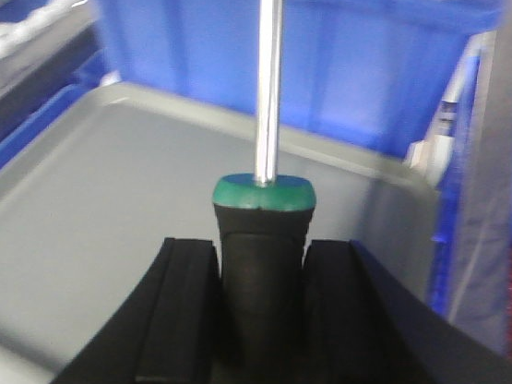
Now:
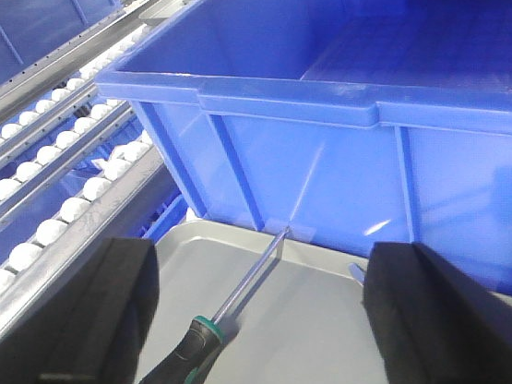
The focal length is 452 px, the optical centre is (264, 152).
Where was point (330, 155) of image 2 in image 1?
hidden
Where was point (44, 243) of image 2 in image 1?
out of view
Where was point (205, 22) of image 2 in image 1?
out of view
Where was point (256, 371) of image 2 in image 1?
[179, 188]
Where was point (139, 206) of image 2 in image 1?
[53, 63]
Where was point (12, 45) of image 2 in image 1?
out of view
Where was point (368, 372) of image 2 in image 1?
hidden
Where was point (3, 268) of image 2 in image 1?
out of view
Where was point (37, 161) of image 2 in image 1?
out of view
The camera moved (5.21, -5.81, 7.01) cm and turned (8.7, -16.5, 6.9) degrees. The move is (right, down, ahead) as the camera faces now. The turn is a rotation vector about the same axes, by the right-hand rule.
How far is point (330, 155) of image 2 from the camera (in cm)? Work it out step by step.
In image 1: hidden, so can't triangulate
Estimated depth ~ 29.8 cm
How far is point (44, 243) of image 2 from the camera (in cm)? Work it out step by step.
In image 1: out of view, so can't triangulate
Estimated depth ~ 50.6 cm
